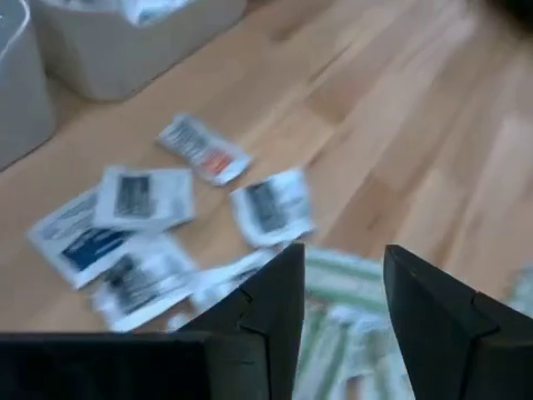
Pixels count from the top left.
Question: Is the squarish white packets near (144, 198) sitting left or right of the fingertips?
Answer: I'm going with left.

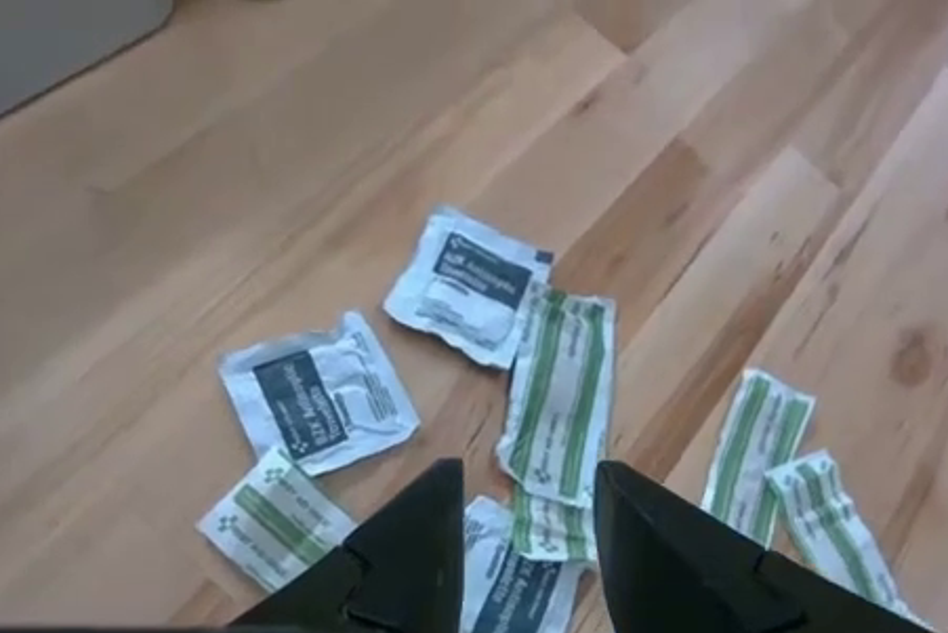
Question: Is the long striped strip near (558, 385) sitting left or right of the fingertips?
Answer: I'm going with right.

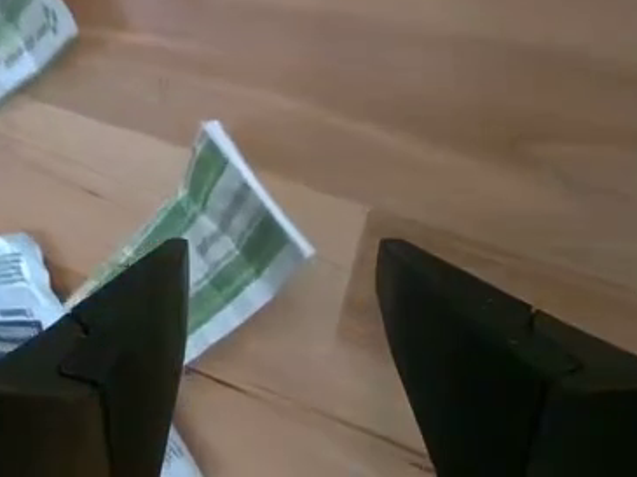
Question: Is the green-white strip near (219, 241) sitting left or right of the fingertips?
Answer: I'm going with left.

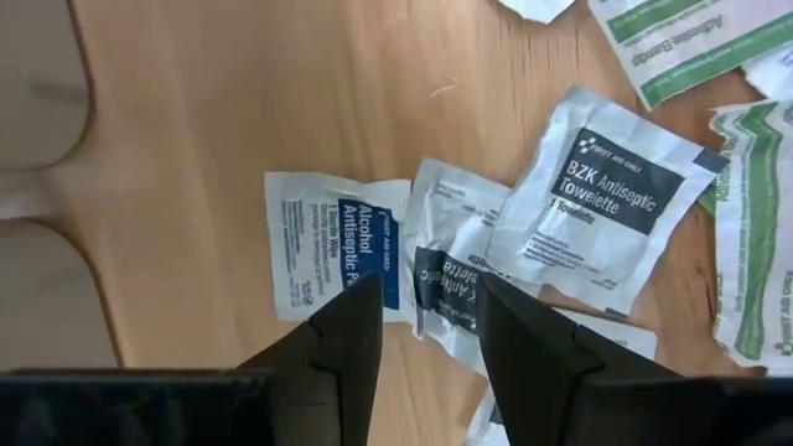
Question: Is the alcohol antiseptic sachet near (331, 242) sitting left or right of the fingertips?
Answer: I'm going with left.

